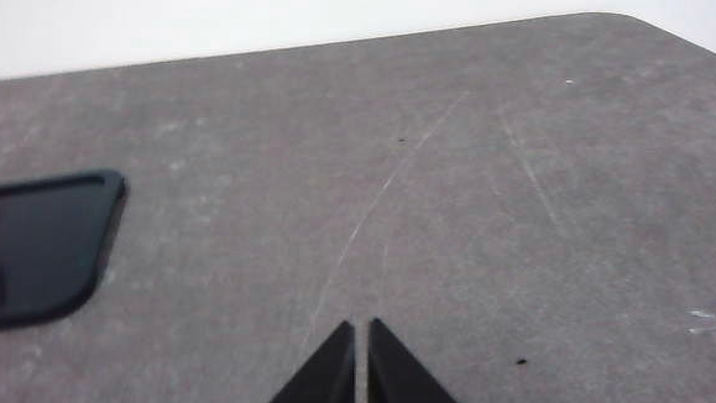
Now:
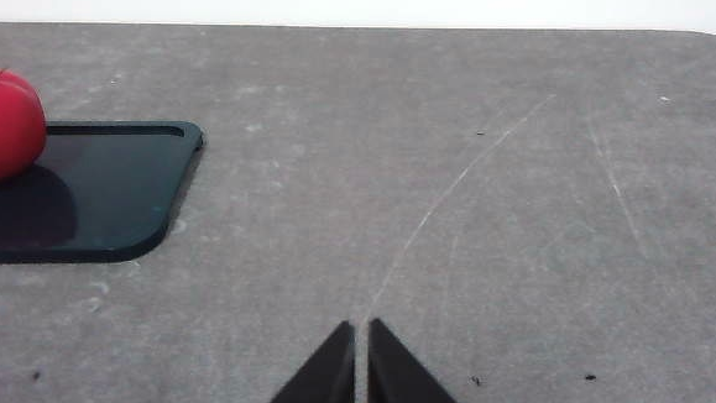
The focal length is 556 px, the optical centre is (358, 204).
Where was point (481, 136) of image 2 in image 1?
[402, 142]
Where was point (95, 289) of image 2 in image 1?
[28, 355]
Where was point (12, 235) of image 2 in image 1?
out of view
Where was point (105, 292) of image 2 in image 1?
[38, 356]
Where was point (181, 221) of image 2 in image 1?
[110, 272]
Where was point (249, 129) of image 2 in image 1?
[172, 167]
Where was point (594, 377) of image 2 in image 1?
[524, 361]
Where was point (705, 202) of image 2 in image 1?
[613, 176]
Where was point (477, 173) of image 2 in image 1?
[402, 179]
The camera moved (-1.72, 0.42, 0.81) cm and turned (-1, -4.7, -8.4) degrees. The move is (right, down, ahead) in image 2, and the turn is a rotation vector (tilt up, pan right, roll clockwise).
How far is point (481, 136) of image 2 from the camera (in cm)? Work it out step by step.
Same point in image 1: (402, 142)
Lens distortion: small
Without the rotation = (402, 142) rotated by (1, 4.7, 8.4) degrees = (458, 142)
Shift in x = 458 − 481 = -23 px
Pixels from centre = 458 − 358 = 100 px
Depth = (focal length × move right − pixels from centre × move ahead) / shift = (556 × (-1.72) − 100 × 0.81) / (-23) = (-956.32 − 81) / (-23) = -1037.32 / (-23) = 45.1 cm
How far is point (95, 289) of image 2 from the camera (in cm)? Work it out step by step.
Same point in image 1: (28, 355)
Lens distortion: small
Without the rotation = (28, 355) rotated by (1, 4.7, 8.4) degrees = (71, 294)
Shift in x = 71 − 95 = -24 px
Pixels from centre = 71 − 358 = -287 px
Depth = (focal length × move right − pixels from centre × move ahead) / shift = (556 × (-1.72) − (-287) × 0.81) / (-24) = (-956.32 − (-232.47)) / (-24) = -723.85 / (-24) = 30.2 cm
